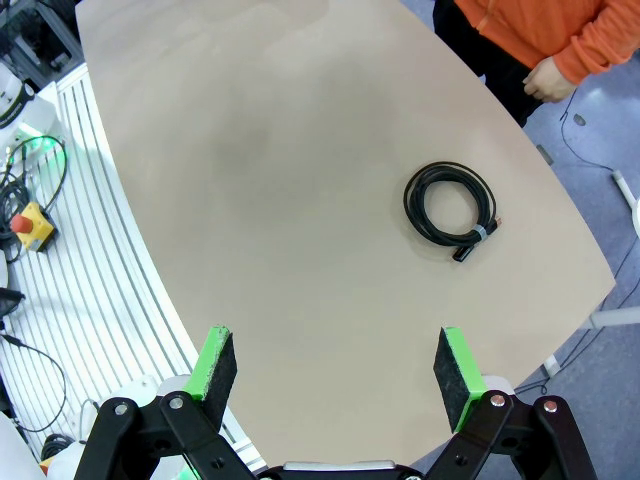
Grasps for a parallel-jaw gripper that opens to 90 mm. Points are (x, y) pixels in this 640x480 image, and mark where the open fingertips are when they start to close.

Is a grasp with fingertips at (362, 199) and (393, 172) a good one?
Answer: No

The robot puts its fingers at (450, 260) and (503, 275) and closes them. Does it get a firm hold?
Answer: No

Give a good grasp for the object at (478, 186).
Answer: [[415, 251], [444, 221]]

